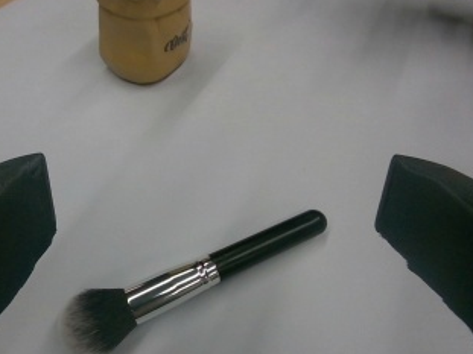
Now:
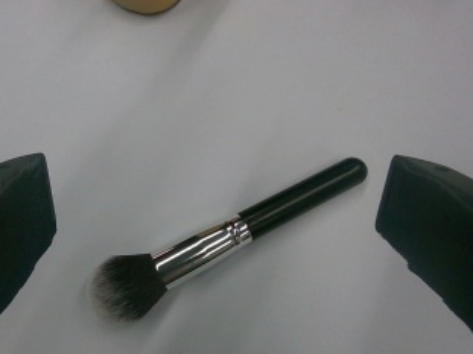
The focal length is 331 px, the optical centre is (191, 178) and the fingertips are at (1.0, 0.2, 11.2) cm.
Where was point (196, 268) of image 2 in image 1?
[166, 304]
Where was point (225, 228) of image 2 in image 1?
[195, 267]
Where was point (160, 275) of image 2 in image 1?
[131, 309]
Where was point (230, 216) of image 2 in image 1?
[201, 256]
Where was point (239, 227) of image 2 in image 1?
[208, 267]
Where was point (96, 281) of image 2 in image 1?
[69, 310]
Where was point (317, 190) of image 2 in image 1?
[281, 237]
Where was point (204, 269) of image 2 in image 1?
[174, 306]
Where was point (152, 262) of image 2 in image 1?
[124, 295]
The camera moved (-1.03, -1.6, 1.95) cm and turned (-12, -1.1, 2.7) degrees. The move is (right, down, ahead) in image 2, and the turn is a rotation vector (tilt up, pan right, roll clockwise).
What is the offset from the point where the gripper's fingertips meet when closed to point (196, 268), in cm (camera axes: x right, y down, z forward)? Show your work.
Same point in image 1: (166, 304)
Lens distortion: small
Without the rotation = (166, 304) rotated by (12, 1.1, -2.7) degrees = (178, 230)
Shift in y = 230 - 268 = -38 px
Pixels from centre = 230 - 178 = 52 px
Depth = (focal length × move down - pixels from centre × move ahead) / shift = (331 × (-1.6) - 52 × 1.95) / (-38) = (-529.6 - 101.4) / (-38) = -631 / (-38) = 16.6 cm
Right of the camera = (x - centre x) × depth / focal length = (196 - 191) × 16.6 / 331 = 0.3 cm
Down from the camera = (y - centre y) × depth / focal length = (268 - 178) × 16.6 / 331 = 4.5 cm
Offset = (right, down, depth) - fingertips = (0.3, 4.5, 16.6) - (1.0, 0.2, 11.2) = (-0.7, 4.3, 5.4) cm
Between the fingers? no
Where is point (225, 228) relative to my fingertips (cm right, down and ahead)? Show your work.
Same point in image 1: (195, 267)
Lens distortion: small
Without the rotation = (195, 267) rotated by (12, 1.1, -2.7) degrees = (204, 195)
Shift in y = 195 - 228 = -33 px
Pixels from centre = 195 - 178 = 17 px
Depth = (focal length × move down - pixels from centre × move ahead) / shift = (331 × (-1.6) - 17 × 1.95) / (-33) = (-529.6 - 33.15) / (-33) = -562.75 / (-33) = 17.1 cm
Right of the camera = (x - centre x) × depth / focal length = (225 - 191) × 17.1 / 331 = 1.8 cm
Down from the camera = (y - centre y) × depth / focal length = (228 - 178) × 17.1 / 331 = 2.6 cm
Offset = (right, down, depth) - fingertips = (1.8, 2.6, 17.1) - (1.0, 0.2, 11.2) = (0.8, 2.4, 5.9) cm
Between the fingers? no
